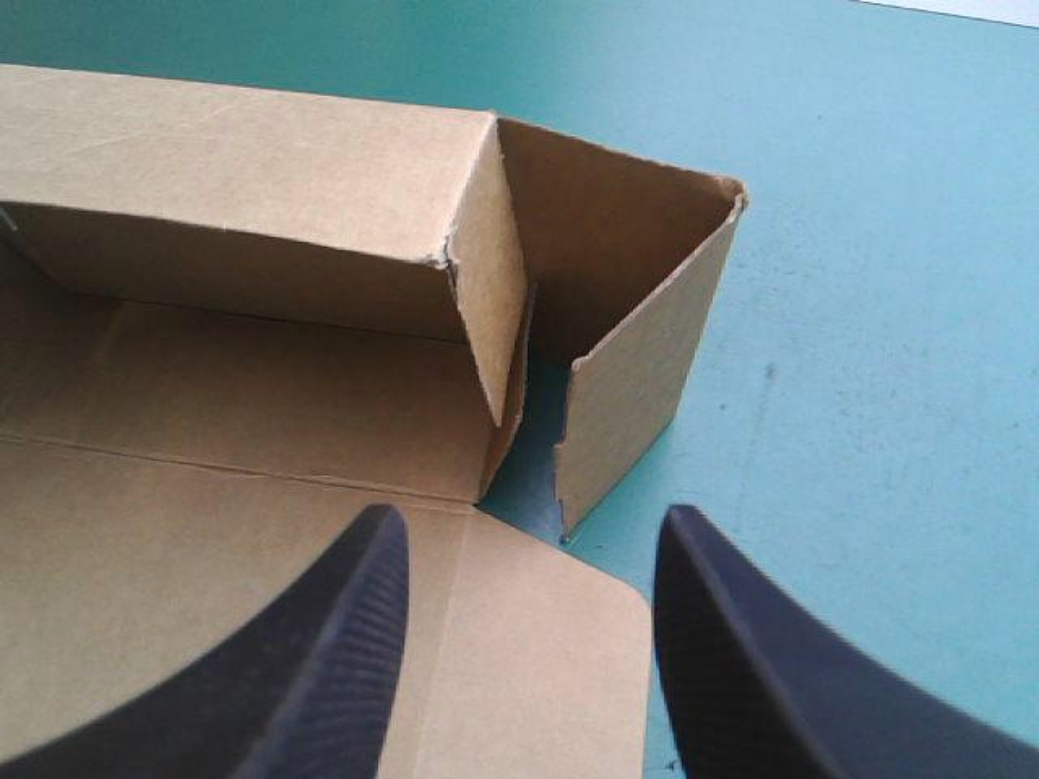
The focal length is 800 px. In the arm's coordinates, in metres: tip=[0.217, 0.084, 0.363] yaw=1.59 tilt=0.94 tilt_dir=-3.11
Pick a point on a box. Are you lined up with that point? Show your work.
Box: pixel (646, 382)
Going straight down, the gripper lands at: (529, 769)
Offset right in the picture ≈ 0.051 m
Offset up in the picture ≈ 0.142 m
Picture right, in the arm's axes = (cos(yaw), sin(yaw)) = (cos(1.59), sin(1.59)) = (-0.019, 1.000)
Picture up, in the arm's axes = (-sin(yaw), cos(yaw)) = (-1.000, -0.019)
Move = offset right × picture right + offset up × picture up = 0.051 × (-0.019, 1.000) + 0.142 × (-1.000, -0.019) = (-0.143, 0.048) m
Target = tip + move = (0.217, 0.084) + (-0.143, 0.048) = (0.074, 0.132) m
Distance to move = √((-0.143)² + 0.048²) = 0.151 m
Lined up (within 0.02 m)? 0.151 ≥ 0.02, so no
